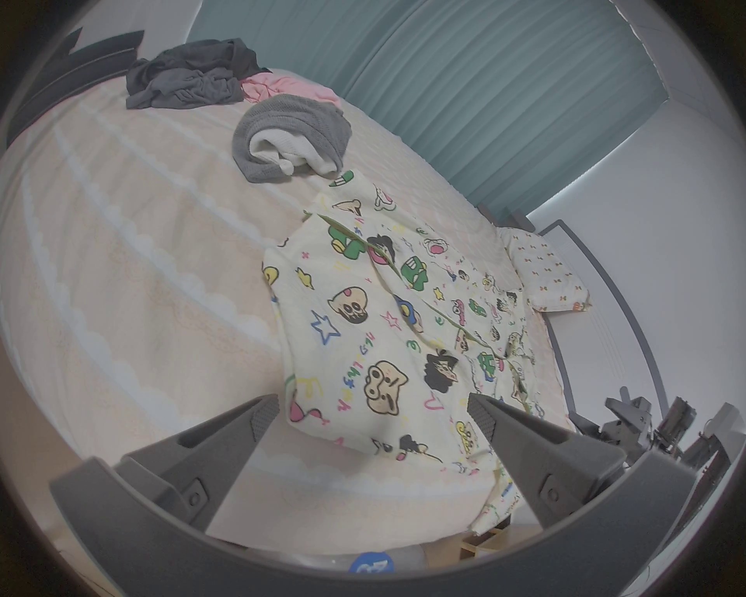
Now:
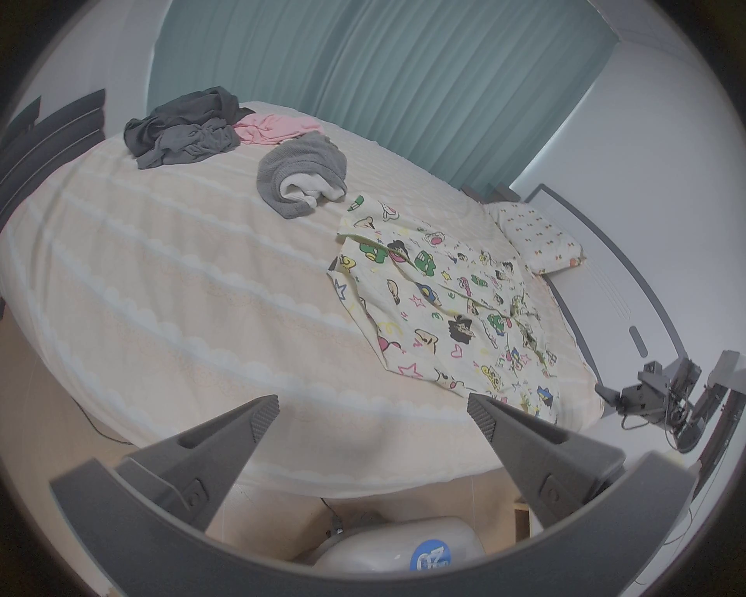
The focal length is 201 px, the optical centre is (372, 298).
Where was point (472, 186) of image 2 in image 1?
[488, 207]
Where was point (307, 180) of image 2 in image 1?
[287, 140]
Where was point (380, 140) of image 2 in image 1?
[405, 138]
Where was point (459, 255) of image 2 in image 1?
[460, 273]
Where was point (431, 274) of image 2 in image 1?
[420, 288]
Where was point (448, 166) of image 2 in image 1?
[469, 180]
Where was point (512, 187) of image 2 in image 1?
[529, 216]
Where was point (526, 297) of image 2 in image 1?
[524, 336]
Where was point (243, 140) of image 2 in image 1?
[247, 97]
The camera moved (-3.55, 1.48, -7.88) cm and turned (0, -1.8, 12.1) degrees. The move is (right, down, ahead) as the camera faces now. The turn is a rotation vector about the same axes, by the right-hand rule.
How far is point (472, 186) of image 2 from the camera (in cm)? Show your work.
In image 1: (488, 207)
Lens distortion: too large to triangulate
Depth: about 155.1 cm
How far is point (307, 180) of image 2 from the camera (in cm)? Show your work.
In image 1: (287, 140)
Lens distortion: too large to triangulate
Depth: about 27.6 cm
